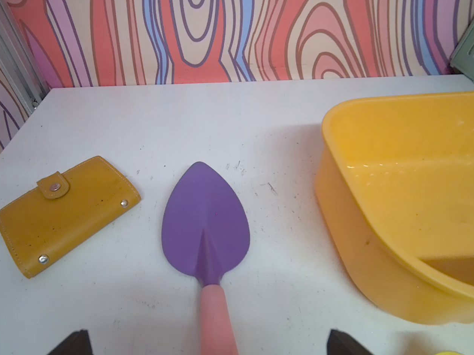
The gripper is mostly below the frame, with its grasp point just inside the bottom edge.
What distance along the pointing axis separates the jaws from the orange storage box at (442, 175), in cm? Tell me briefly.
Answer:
It's 16.2 cm.
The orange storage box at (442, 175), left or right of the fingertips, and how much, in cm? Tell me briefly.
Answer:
22.4 cm right.
